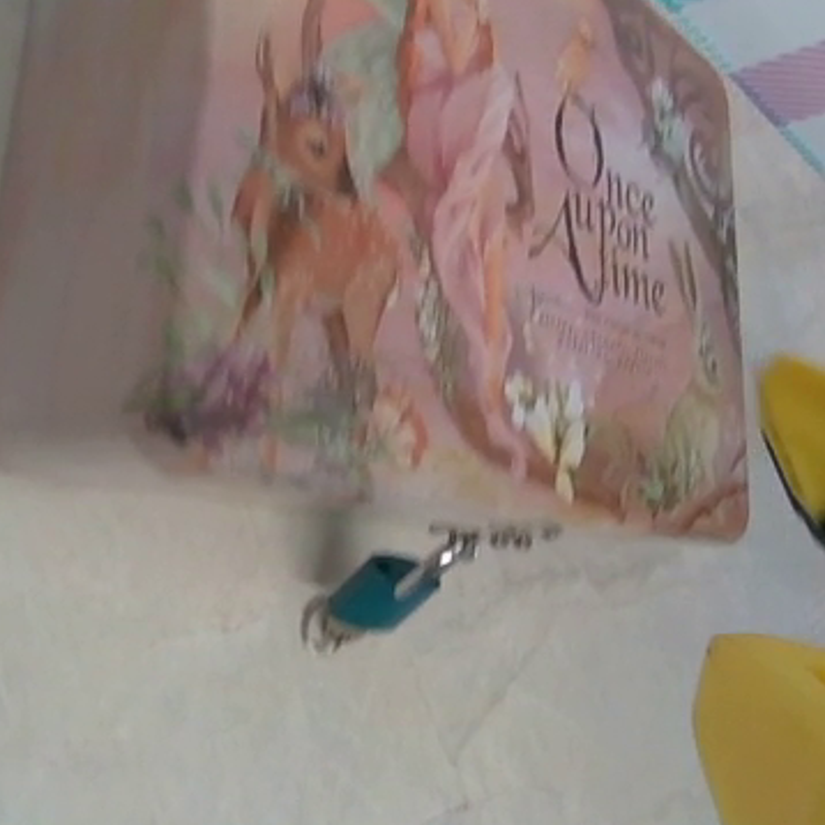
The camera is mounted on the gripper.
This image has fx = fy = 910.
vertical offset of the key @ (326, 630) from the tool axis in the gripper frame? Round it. down: 13 centimeters
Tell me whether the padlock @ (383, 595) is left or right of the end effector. right
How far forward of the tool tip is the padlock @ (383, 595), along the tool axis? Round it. ~13 centimeters
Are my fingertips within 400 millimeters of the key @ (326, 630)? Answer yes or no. yes
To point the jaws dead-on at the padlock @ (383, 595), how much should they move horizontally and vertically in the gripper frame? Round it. right: 2 centimeters, down: 11 centimeters
